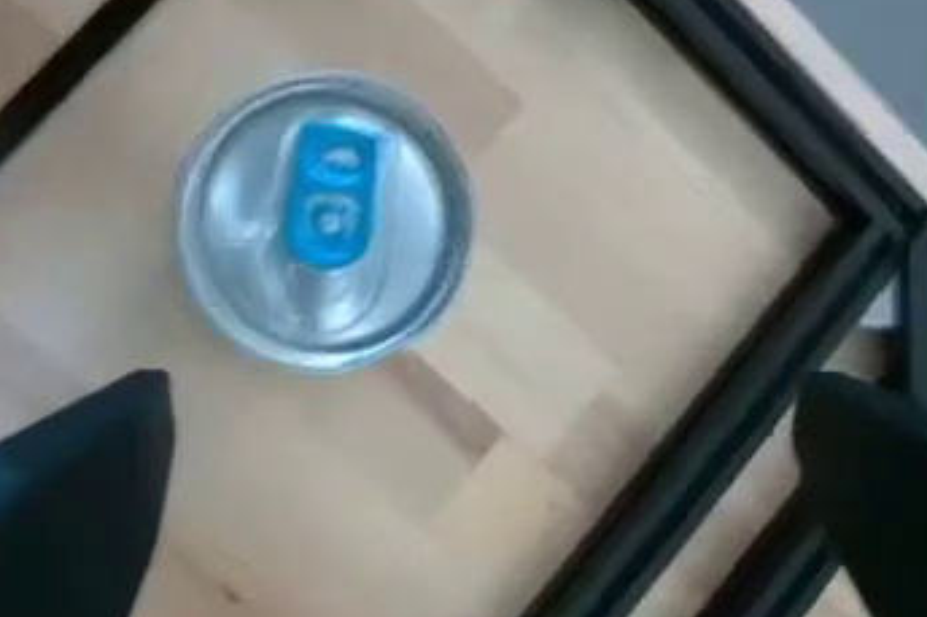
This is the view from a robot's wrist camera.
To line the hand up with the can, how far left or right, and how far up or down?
left: 0.028 m / up: 0.016 m
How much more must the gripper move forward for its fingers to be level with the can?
0.052 m
